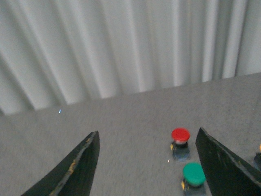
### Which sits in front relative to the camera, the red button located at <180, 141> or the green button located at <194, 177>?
green button

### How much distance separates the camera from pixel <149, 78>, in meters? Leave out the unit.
0.634

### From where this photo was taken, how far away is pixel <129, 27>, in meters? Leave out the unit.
0.532

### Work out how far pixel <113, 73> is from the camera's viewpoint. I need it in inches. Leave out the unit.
24.9

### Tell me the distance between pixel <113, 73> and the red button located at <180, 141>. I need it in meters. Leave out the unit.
0.391

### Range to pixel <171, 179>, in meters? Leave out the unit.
0.340

